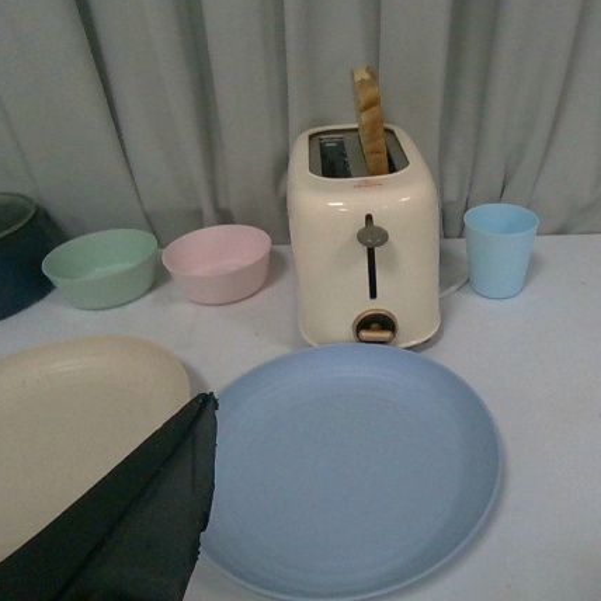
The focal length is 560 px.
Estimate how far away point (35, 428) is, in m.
0.447
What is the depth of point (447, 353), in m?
0.530
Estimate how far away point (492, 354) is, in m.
0.526
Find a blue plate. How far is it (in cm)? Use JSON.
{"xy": [358, 466], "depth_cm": 40.9}
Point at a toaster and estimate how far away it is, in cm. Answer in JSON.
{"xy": [362, 228], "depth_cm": 44.8}
